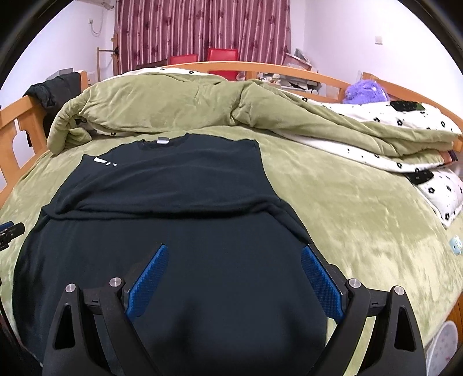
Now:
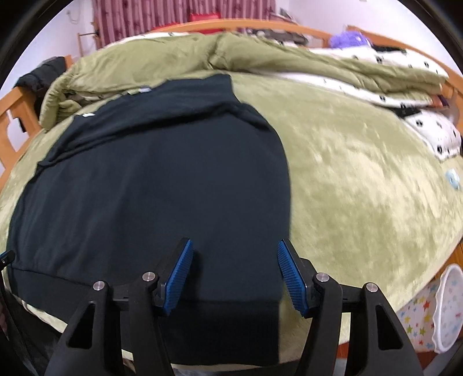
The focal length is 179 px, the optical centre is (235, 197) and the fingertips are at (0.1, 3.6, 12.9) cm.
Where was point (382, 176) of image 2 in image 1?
[397, 277]
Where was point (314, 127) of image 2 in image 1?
[345, 229]
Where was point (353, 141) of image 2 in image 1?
[377, 242]
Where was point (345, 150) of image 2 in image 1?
[371, 256]
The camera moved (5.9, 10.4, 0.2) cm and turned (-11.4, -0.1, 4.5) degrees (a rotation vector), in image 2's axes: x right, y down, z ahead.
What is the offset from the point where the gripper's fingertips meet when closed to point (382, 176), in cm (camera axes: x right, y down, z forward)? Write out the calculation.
Match in image 1: (397, 277)
Lens distortion: too large to triangulate
Estimated depth ≈ 19.3 cm
Right of the camera ≈ 21.5 cm
Down from the camera ≈ -3.0 cm
Offset = (right, down, depth) - fingertips = (21.5, -3.0, 19.3) - (0.1, 3.6, 12.9) = (21.4, -6.6, 6.4) cm
Would the fingertips close on that exact spot? no
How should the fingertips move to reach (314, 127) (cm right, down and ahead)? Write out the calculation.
Match in image 1: (345, 229)
Lens distortion: too large to triangulate
Estimated depth ≈ 26.2 cm
Right of the camera ≈ 13.2 cm
Down from the camera ≈ -11.6 cm
Offset = (right, down, depth) - fingertips = (13.2, -11.6, 26.2) - (0.1, 3.6, 12.9) = (13.1, -15.2, 13.3) cm
Would the fingertips close on that exact spot? no
